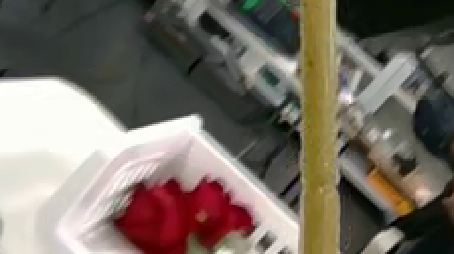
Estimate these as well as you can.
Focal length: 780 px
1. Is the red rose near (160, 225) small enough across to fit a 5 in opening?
yes
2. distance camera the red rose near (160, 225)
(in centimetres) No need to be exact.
The depth is 76 cm.
